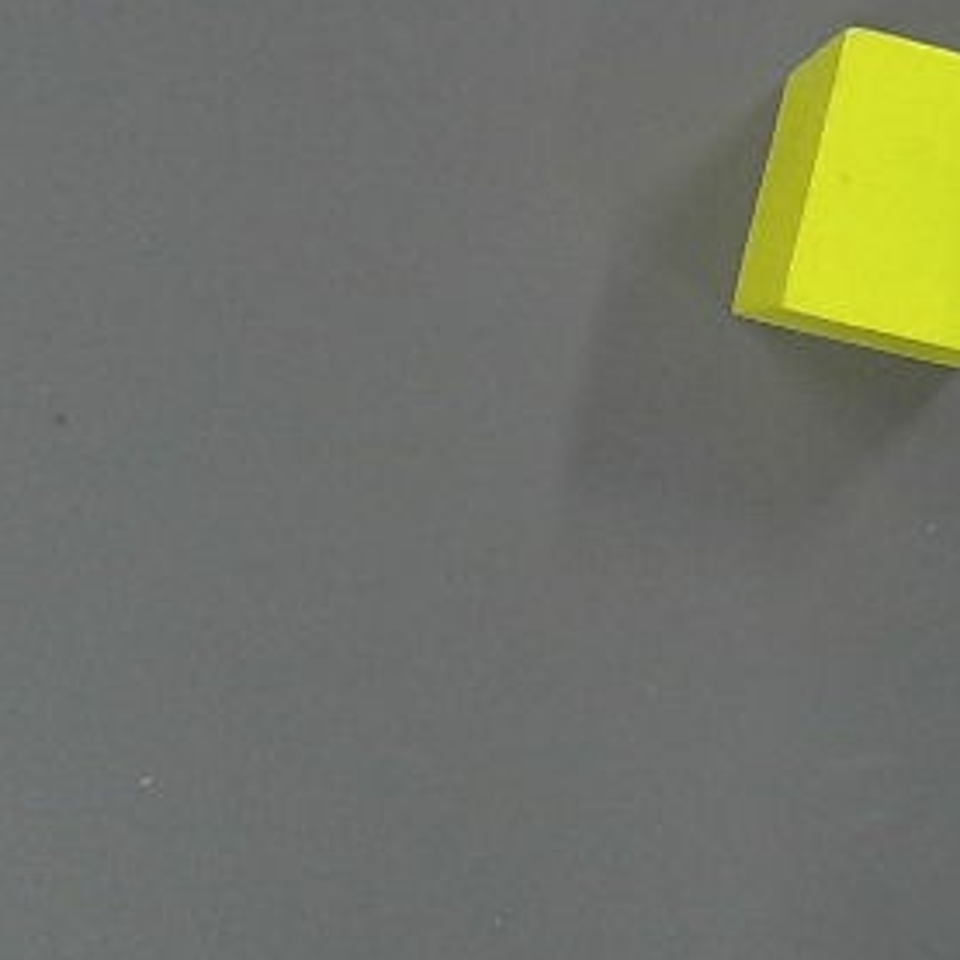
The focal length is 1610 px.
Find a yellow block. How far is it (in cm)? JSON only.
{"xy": [930, 175], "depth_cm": 27.4}
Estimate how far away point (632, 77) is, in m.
0.316
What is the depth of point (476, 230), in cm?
31.5
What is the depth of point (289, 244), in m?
0.311
